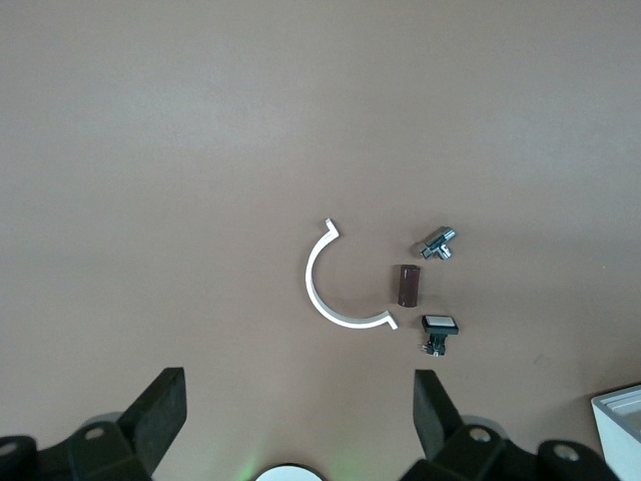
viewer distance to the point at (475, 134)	22.3 in.
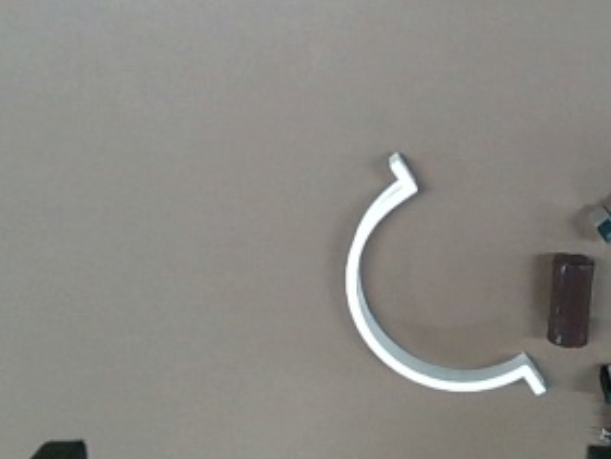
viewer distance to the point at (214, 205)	24.6 in.
